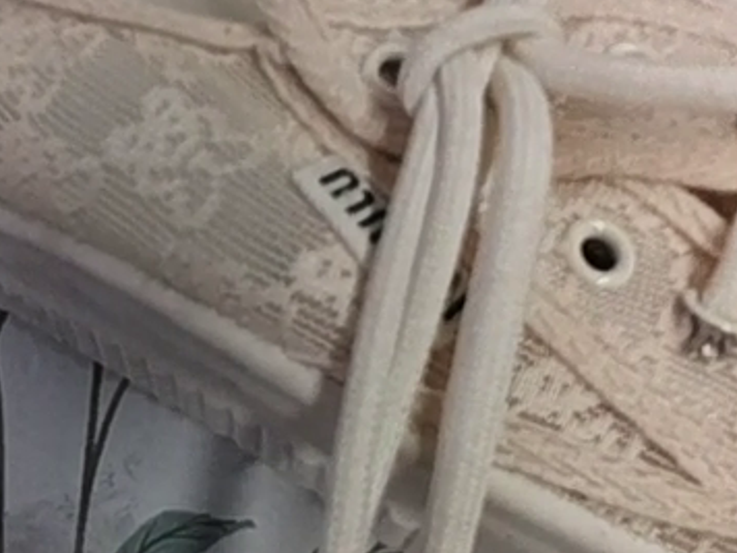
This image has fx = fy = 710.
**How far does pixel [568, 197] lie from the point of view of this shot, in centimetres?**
7 cm

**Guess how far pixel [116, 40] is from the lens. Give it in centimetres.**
6 cm

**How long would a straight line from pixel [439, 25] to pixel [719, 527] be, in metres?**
0.06 m

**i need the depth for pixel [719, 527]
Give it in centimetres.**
6 cm

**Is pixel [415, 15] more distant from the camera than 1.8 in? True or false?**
true

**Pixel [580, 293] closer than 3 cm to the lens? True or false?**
false

